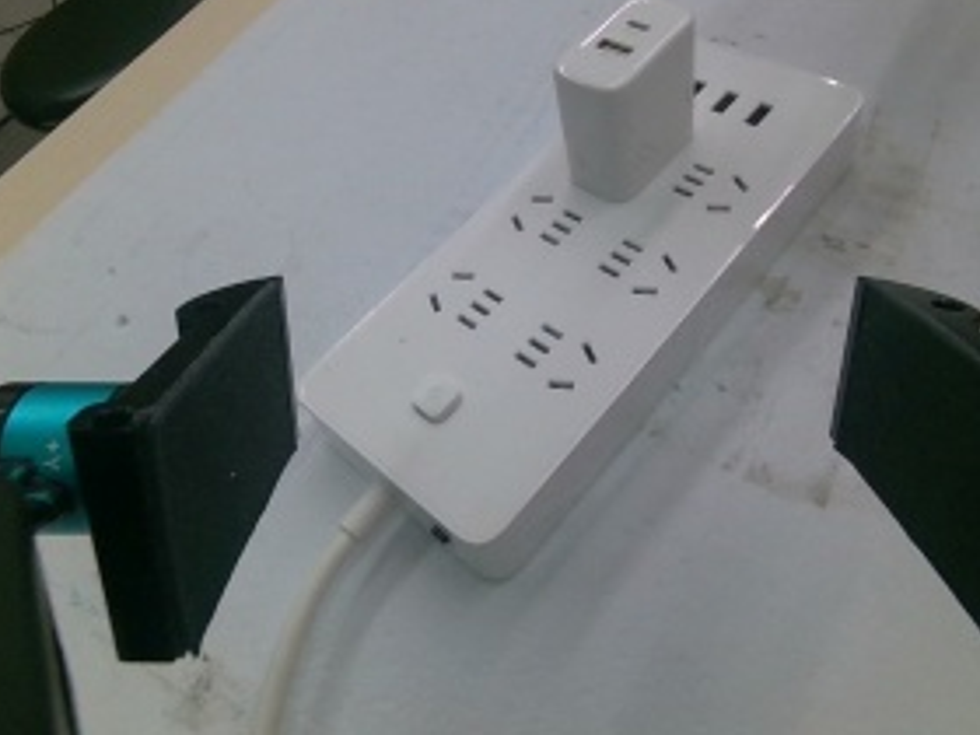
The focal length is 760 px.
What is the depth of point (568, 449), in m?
0.209
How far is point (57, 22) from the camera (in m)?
1.058
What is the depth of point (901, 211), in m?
0.275
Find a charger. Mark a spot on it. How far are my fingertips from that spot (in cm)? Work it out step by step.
Where the fingertips would meet: at (566, 358), depth ≈ 11.2 cm
Charger: at (624, 96), depth ≈ 23.1 cm
Forward = object depth - fingertip depth = 23.1 - 11.2 = 11.9 cm
Right of the fingertips ≈ 2.9 cm
Down from the fingertips ≈ -7.3 cm
Straight-line distance = √(forward² + right² + down²) = √(11.9² + 2.9² + (-7.3)²) = 14.3 cm
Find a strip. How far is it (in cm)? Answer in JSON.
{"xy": [579, 316], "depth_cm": 23.6}
